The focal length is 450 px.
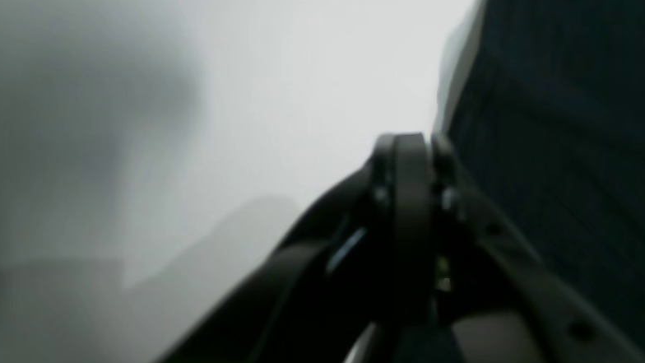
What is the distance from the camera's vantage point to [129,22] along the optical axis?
0.22 metres

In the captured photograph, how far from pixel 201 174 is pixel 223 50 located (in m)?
0.06

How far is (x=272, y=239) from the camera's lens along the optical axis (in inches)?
8.20

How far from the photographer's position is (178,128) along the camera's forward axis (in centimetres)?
21.8

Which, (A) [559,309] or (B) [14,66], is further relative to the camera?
(B) [14,66]

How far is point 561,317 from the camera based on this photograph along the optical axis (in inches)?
2.32

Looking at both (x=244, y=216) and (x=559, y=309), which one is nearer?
(x=559, y=309)

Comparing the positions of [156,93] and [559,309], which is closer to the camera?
[559,309]

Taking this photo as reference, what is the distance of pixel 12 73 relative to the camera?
0.23 meters

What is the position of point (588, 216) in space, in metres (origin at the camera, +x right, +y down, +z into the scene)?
(0.124, 0.017, 0.191)

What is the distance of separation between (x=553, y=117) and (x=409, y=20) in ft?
0.27

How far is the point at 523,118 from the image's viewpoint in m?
0.20

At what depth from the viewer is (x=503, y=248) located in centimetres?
7.5

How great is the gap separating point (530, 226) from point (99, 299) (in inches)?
7.63

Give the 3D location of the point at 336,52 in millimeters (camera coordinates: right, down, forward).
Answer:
(7, -61, 210)

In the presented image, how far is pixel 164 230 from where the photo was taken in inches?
8.49

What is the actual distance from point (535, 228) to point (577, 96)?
67 millimetres

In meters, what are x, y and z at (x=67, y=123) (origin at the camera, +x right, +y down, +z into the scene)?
(-0.112, -0.026, 0.225)

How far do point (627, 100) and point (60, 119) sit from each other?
0.26 metres

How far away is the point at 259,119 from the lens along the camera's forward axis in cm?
21.3

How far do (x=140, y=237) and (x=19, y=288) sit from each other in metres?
0.06
